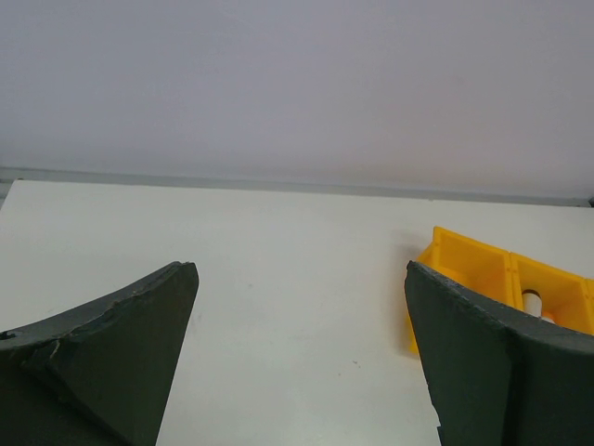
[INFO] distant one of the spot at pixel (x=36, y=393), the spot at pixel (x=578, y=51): spot at pixel (x=578, y=51)
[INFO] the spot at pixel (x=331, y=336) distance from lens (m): 0.490
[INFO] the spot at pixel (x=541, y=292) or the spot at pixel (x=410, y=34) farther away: spot at pixel (x=541, y=292)
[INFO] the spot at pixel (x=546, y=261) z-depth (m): 0.648
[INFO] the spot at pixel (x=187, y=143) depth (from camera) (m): 0.559
